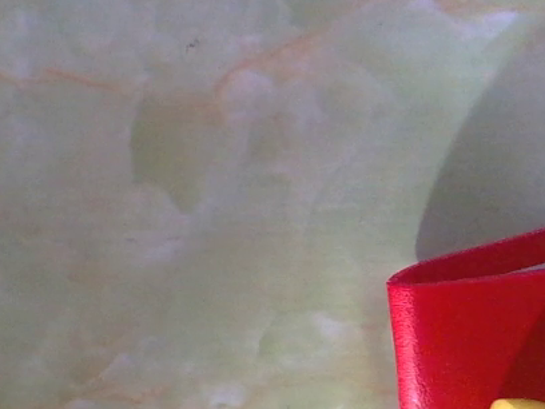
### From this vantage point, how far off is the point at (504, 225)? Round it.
11 cm

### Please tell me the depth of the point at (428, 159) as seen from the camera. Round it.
10 cm

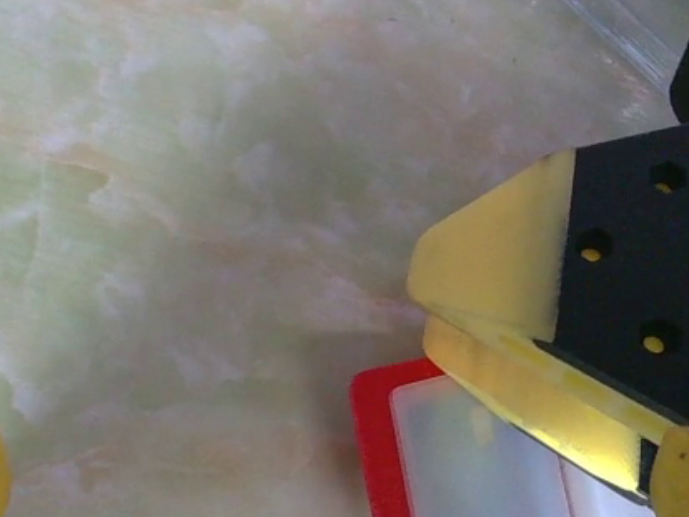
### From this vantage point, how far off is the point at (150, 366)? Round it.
17 cm

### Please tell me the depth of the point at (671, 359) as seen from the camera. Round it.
10 cm

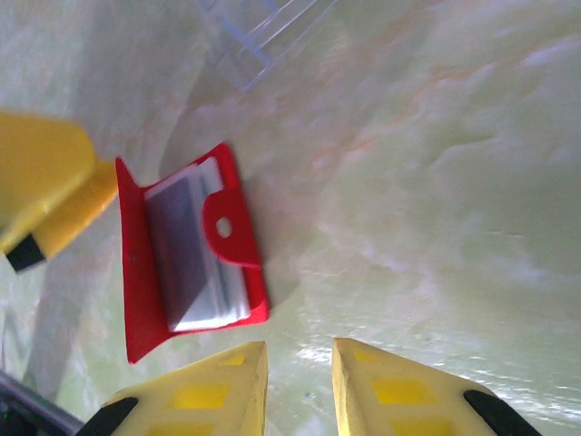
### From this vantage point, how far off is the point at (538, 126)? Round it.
13 cm

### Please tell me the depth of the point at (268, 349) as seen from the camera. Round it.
20 cm

